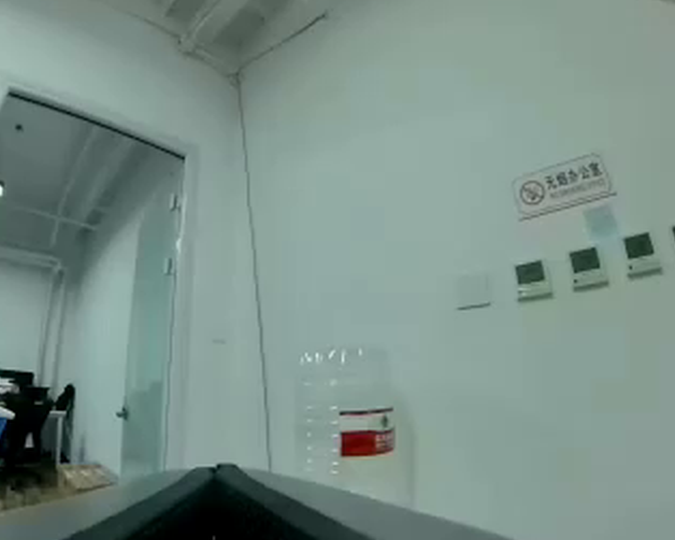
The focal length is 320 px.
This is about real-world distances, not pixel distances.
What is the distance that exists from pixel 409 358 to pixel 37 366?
177.57 inches

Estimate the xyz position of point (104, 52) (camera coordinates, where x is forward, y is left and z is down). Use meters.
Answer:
(1.201, 1.045, -1.154)

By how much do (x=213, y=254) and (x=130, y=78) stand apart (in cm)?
101.4

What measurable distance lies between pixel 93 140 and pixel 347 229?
2.74 metres

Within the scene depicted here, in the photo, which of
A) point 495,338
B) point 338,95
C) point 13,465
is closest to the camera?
point 495,338

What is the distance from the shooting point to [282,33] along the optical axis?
1.70 m

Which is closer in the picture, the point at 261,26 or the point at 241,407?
the point at 241,407

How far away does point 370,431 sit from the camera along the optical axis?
68.2cm

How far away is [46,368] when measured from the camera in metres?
2.90

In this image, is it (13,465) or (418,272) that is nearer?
(418,272)

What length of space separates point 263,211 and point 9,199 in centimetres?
382.6

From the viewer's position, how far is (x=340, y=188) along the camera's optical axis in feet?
4.00

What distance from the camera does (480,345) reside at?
2.766ft

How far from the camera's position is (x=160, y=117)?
4.513 feet

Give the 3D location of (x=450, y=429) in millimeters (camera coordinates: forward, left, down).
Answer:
(821, -312, 395)

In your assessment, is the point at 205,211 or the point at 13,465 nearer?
the point at 205,211

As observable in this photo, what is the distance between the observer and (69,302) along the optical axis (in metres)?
3.39

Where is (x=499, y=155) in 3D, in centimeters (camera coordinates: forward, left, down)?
(92.2, -46.0, -31.2)

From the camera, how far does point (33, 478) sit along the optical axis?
6.293 ft

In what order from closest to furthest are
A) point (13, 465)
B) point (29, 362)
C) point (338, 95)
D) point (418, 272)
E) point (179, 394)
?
point (418, 272)
point (179, 394)
point (338, 95)
point (13, 465)
point (29, 362)

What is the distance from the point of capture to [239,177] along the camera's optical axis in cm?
161.0

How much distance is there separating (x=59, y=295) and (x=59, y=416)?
169.5 cm

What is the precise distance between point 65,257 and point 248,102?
147.05 inches
